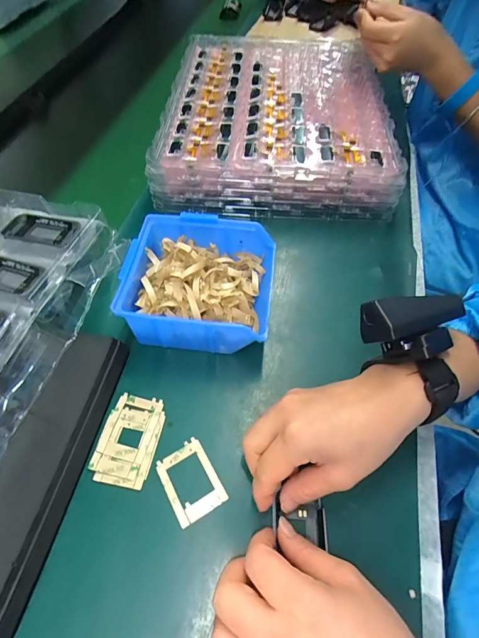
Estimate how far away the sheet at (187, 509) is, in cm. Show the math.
Edges: (173, 452), (207, 514)
Actual span ≈ 5.6 cm
Apparent span = √((207 − 173)² + (514 − 452)²) = 71 px
Focal length ≈ 350 px
Distance = focal length × actual span / apparent span = 350 × 5.6 / 71 = 27.6 cm
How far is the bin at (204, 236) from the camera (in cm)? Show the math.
Edges: (118, 278), (273, 278)
Actual span ≈ 15.1 cm
Apparent span = 273 − 118 = 155 px
Distance = focal length × actual span / apparent span = 350 × 15.1 / 155 = 34.1 cm
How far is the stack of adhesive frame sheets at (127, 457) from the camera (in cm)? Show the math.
Edges: (141, 397), (113, 485)
Actual span ≈ 7.8 cm
Apparent span = √((141 − 113)² + (485 − 397)²) = 92 px
Distance = focal length × actual span / apparent span = 350 × 7.8 / 92 = 29.7 cm
